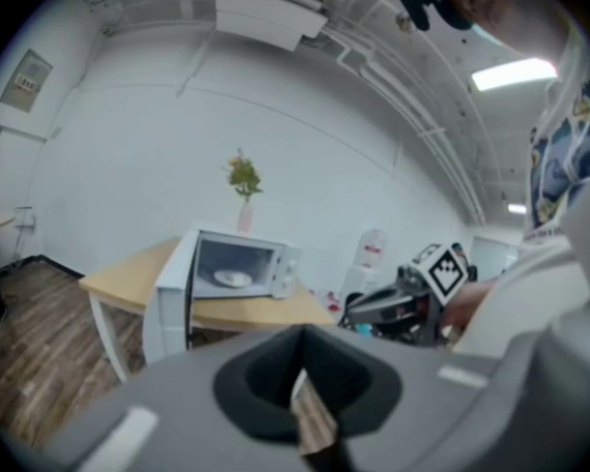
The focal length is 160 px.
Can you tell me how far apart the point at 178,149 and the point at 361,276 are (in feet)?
6.954

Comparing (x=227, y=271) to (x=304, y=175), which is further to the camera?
(x=304, y=175)

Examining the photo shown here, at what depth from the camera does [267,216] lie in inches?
53.94

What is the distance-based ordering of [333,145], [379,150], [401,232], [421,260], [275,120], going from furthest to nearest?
1. [401,232]
2. [379,150]
3. [333,145]
4. [275,120]
5. [421,260]

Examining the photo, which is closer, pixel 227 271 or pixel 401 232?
pixel 227 271

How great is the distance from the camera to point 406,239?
79.67 inches

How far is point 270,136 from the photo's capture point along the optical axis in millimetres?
1297

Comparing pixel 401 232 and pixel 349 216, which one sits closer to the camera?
pixel 349 216

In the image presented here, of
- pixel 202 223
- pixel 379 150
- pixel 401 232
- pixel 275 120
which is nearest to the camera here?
pixel 202 223

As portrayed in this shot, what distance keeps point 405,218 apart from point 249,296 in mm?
2292

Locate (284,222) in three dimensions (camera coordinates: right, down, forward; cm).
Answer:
(-9.9, -12.8, 142.3)

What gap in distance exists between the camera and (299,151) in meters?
1.393

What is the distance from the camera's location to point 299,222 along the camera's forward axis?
1.468 metres

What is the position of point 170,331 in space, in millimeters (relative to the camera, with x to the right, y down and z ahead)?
(-143, 105, 132)

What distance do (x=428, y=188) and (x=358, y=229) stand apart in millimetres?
1750

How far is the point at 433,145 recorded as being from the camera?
1.523 metres

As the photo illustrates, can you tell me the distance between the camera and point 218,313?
0.446 metres

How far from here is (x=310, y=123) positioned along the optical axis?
1.393 metres

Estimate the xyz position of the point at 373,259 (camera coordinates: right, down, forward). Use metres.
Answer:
(0.859, 0.249, 1.588)

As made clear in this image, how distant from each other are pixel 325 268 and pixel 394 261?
1176 mm

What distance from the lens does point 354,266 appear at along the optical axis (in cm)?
169.8

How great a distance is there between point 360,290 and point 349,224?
28.82 inches

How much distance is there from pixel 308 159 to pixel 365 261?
4.010ft
